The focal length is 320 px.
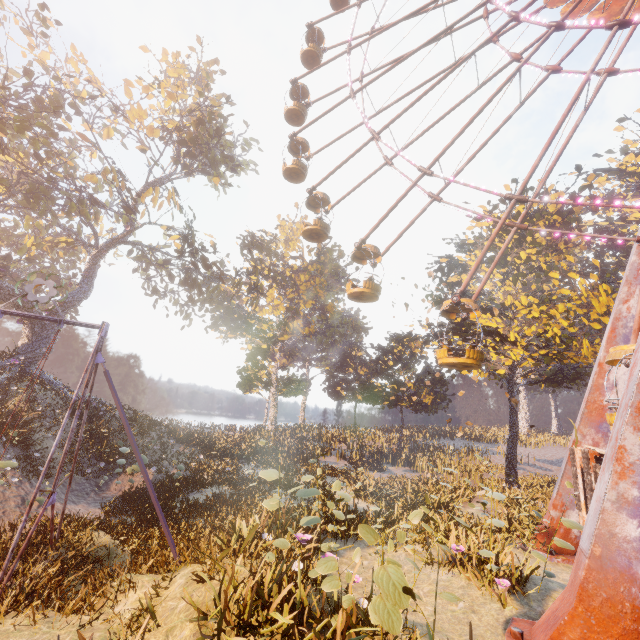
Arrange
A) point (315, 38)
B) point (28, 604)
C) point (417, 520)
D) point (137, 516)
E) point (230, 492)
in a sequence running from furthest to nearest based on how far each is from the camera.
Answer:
point (315, 38) → point (230, 492) → point (137, 516) → point (28, 604) → point (417, 520)

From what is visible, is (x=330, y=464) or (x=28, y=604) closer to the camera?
(x=28, y=604)

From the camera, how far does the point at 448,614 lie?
7668 mm

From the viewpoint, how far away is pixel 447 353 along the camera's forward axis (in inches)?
482

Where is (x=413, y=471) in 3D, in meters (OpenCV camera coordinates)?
(7.16, 11.61, 24.52)

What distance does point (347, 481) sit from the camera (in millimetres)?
18953

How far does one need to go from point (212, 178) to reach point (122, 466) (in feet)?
88.4

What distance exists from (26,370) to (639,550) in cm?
2855

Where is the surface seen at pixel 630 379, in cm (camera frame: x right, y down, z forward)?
(700, 134, 721)

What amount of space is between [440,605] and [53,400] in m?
21.8

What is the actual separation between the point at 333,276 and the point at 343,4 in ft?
96.7

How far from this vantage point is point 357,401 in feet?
151

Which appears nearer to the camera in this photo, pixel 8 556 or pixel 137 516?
pixel 8 556

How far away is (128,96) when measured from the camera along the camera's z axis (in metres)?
23.5

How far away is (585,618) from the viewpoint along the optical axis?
577cm

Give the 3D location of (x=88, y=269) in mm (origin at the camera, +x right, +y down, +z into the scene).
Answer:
(-17566, -3832, 24281)

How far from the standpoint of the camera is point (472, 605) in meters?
7.81

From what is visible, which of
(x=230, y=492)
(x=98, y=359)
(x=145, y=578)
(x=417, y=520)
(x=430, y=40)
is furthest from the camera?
(x=430, y=40)

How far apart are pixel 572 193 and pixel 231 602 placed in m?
27.1

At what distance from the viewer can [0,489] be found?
11984mm

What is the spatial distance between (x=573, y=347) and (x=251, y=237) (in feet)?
149

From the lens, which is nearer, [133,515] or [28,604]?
[28,604]

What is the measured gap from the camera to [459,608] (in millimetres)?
7781
